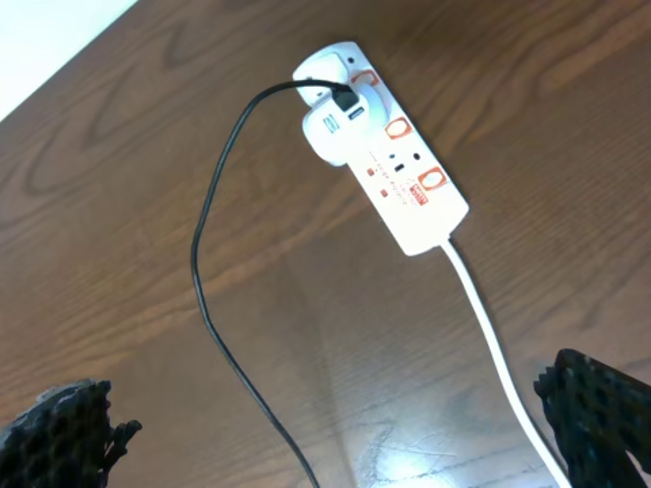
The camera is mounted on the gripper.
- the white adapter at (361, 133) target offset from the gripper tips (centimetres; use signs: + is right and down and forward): [+4, +0, +29]
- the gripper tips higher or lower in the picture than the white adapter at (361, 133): lower
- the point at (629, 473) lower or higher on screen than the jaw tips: lower
